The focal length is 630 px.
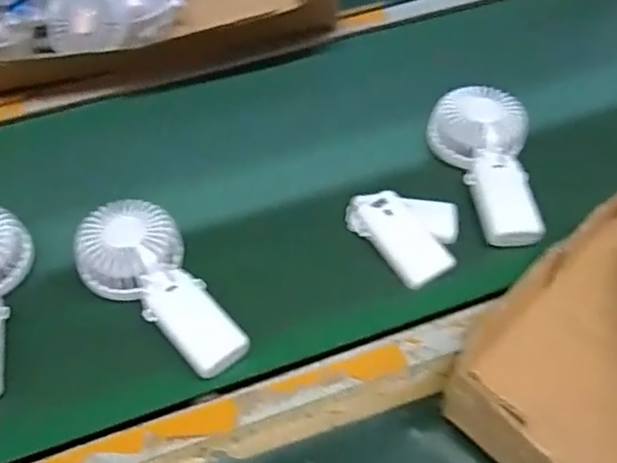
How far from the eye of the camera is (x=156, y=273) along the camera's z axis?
512mm

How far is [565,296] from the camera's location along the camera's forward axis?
0.533 m

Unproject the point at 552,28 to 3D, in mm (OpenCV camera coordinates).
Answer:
(310, -262, 847)

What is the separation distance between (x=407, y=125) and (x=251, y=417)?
1.409 ft

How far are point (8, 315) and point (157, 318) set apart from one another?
0.127m

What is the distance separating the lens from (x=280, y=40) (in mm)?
771

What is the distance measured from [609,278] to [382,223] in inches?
7.46

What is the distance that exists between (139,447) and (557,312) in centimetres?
34.1

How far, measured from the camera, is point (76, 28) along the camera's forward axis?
719 millimetres

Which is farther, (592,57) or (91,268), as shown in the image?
(592,57)

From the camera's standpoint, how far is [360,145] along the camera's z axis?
0.739m

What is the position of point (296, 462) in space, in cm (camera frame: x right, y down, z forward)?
(-1.1, 15.9, 43.2)

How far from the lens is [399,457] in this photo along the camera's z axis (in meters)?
0.442

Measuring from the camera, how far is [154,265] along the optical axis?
0.513 meters

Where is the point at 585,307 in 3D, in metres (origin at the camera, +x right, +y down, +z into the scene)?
(0.218, 0.061, 0.527)

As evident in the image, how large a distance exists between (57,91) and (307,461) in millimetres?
530

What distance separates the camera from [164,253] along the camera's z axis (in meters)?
0.527

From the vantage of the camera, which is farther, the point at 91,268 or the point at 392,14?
the point at 392,14

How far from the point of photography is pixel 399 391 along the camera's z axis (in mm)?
472

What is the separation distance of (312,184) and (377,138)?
107 mm
